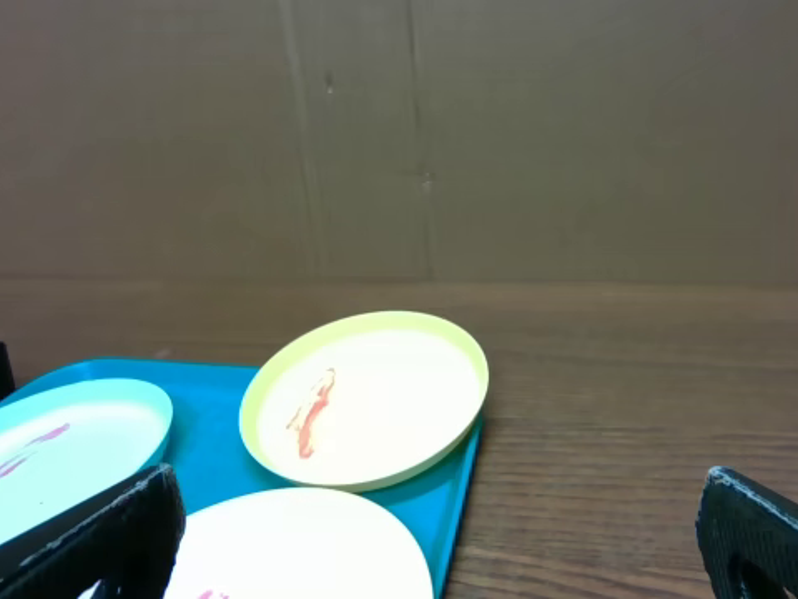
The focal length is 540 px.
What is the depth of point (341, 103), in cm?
60.1
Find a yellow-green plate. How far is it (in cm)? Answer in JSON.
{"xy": [368, 396], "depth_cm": 42.2}
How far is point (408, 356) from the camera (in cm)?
45.6
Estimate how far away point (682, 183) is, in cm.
55.0
